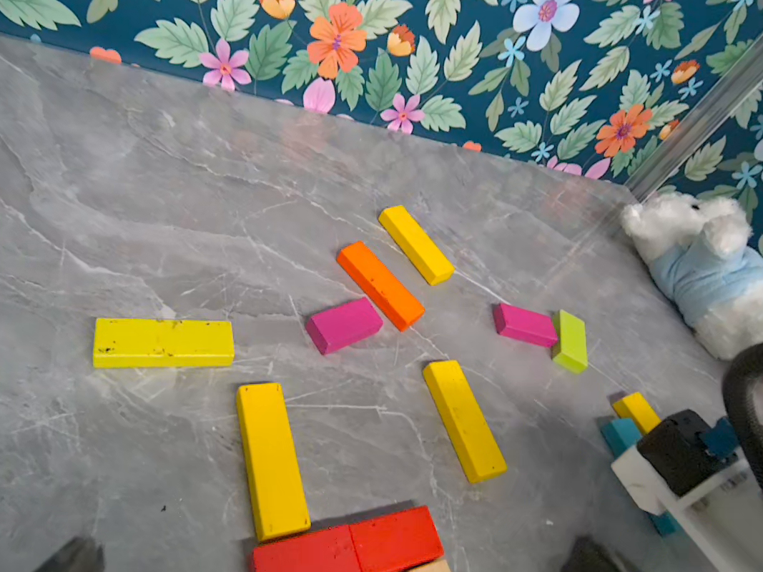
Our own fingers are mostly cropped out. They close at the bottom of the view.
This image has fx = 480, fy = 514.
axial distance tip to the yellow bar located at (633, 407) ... 292 mm
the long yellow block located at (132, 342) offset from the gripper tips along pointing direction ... 203 mm
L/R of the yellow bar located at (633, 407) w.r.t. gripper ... right
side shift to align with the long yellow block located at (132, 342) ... left: 139 mm
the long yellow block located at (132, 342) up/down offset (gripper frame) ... down: 85 mm
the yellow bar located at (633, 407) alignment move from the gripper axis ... right: 270 mm; down: 211 mm
